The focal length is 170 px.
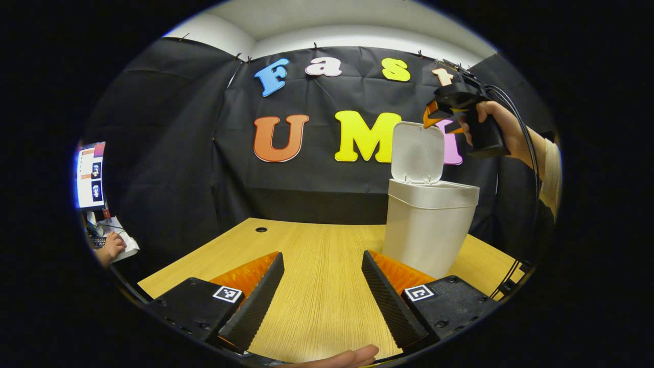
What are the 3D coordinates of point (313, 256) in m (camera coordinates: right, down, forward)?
(-0.039, 0.236, 0.459)

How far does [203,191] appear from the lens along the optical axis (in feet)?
2.186

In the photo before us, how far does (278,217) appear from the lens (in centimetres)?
75.3

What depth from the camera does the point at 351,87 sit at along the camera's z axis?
0.712 meters

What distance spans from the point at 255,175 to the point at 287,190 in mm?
191

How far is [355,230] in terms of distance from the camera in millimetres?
674

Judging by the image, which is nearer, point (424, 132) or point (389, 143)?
point (424, 132)

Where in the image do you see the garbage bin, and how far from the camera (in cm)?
[428,225], 25.7 cm

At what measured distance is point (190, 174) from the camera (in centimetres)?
58.7

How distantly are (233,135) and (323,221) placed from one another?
677 mm

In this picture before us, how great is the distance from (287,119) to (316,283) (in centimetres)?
79.0

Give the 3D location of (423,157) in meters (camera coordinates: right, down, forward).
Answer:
(0.285, -0.104, 0.411)

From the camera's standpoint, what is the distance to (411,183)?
16.69 inches

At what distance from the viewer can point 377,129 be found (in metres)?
0.719

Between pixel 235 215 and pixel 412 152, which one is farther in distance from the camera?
pixel 235 215

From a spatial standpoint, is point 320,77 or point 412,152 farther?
point 320,77

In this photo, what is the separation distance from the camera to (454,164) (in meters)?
0.675

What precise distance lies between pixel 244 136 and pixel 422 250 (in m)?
0.894

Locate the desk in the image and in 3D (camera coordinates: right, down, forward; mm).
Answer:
(317,286), at (-22, 261, 321)
